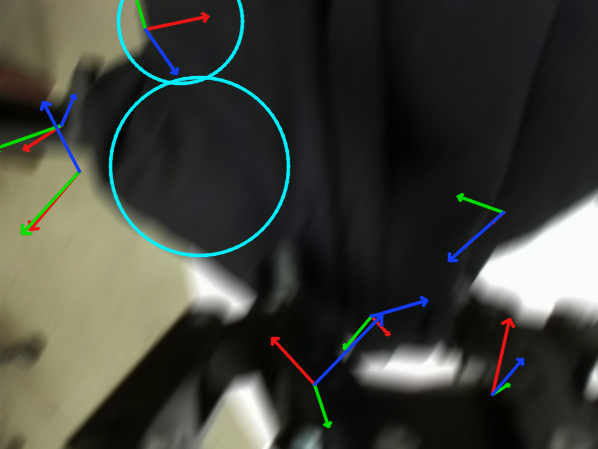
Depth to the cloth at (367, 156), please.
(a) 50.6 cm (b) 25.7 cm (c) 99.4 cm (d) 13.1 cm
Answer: (d) 13.1 cm
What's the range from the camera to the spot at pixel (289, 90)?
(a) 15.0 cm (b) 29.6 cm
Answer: (a) 15.0 cm
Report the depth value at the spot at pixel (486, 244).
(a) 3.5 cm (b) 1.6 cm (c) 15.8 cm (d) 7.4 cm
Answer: (c) 15.8 cm
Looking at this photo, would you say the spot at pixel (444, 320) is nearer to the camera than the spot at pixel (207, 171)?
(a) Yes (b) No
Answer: (a) Yes
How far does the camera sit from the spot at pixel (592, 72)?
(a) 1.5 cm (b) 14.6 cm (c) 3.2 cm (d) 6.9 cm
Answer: (b) 14.6 cm
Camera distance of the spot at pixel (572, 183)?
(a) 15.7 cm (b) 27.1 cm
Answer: (a) 15.7 cm
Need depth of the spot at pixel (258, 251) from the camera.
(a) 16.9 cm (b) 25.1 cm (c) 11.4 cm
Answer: (a) 16.9 cm
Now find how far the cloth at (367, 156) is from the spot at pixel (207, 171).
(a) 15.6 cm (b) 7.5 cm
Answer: (b) 7.5 cm
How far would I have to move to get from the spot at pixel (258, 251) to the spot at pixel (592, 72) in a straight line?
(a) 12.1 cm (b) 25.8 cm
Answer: (a) 12.1 cm
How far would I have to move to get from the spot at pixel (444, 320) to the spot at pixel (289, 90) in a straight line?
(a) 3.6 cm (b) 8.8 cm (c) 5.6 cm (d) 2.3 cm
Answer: (b) 8.8 cm
